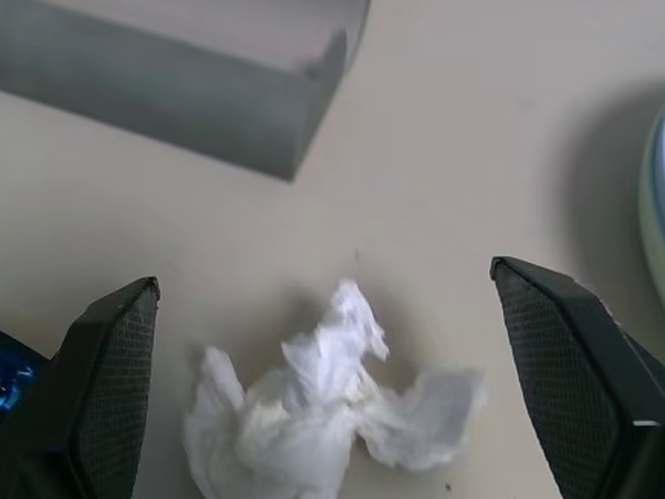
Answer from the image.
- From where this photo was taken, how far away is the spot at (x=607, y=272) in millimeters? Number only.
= 198
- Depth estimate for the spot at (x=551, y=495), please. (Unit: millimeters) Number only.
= 151
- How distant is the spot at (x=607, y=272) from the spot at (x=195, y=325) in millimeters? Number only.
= 130
